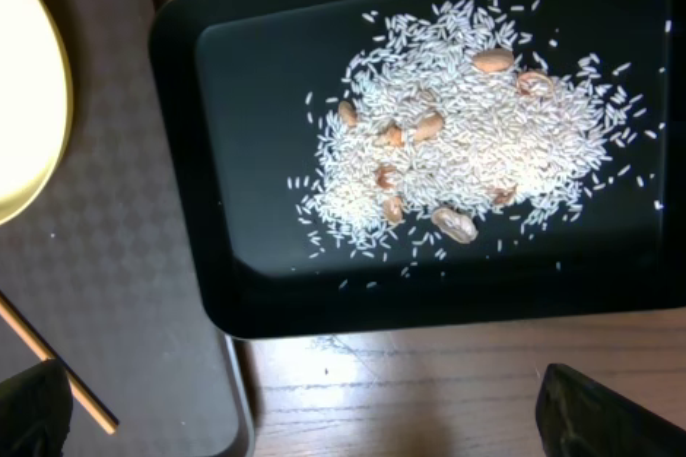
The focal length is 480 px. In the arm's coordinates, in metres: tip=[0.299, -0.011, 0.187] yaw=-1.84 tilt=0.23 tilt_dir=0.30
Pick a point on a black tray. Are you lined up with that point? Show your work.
Black tray: at (254, 41)
Spot straight below the gripper: (340, 212)
Error right in the picture ≈ -0.051 m
Error up in the picture ≈ 0.097 m
Picture right, in the arm's axes = (cos(yaw), sin(yaw)) = (cos(-1.84), sin(-1.84)) = (-0.266, -0.964)
Picture up, in the arm's axes = (-sin(yaw), cos(yaw)) = (0.964, -0.266)
Move = error right * picture right + error up * picture up = -0.051 * (-0.266, -0.964) + 0.097 * (0.964, -0.266) = (0.107, 0.023) m
New position = tip + move = (0.299, -0.011) + (0.107, 0.023) = (0.406, 0.012) m
Distance to move = sqrt(0.107^2 + 0.023^2) = 0.109 m
Lined up (within 0.02 m)? 0.109 >= 0.02, so no
